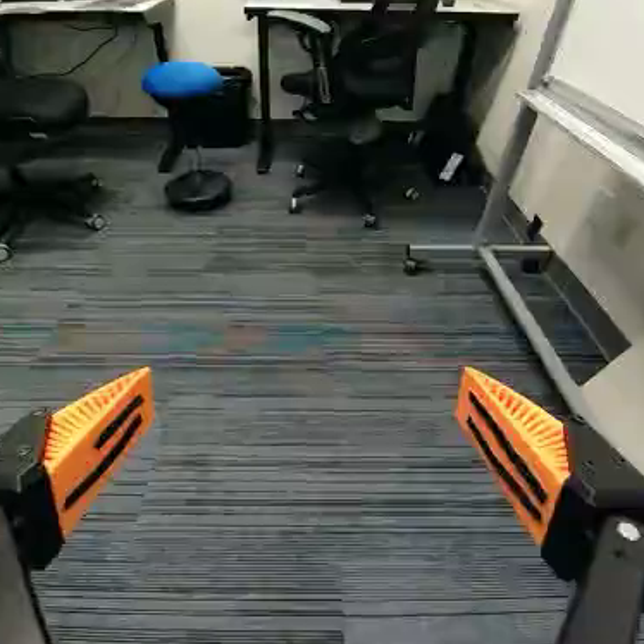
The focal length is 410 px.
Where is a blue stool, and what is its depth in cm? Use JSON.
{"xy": [181, 86], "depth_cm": 155.0}
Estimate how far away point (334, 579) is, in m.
0.837
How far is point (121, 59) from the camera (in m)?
2.380
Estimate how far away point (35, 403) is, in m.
1.133
